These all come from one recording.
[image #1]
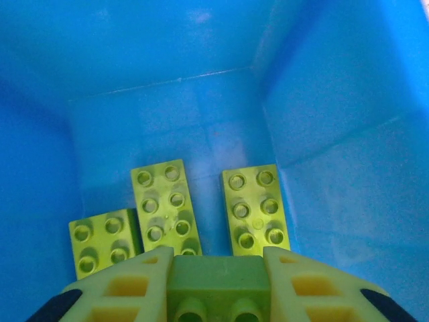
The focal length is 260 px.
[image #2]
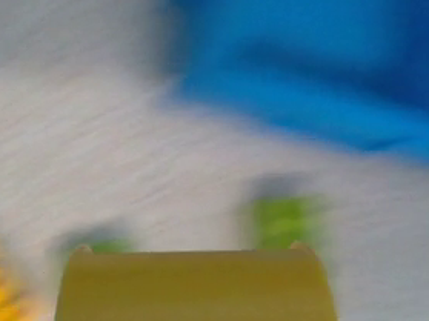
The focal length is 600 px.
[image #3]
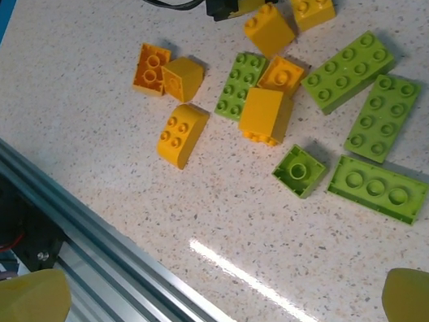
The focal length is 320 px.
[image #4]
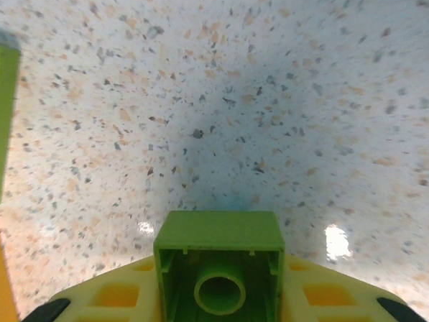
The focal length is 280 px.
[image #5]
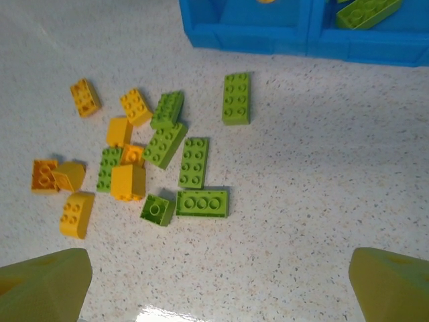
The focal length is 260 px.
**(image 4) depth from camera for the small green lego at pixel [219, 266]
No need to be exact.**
7 cm

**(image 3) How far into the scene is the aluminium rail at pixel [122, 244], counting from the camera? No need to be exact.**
36 cm

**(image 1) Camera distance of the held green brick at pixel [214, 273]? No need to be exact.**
7 cm

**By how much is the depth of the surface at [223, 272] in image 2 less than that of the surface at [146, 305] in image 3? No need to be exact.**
26 cm

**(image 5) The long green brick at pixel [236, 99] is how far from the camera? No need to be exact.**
33 cm

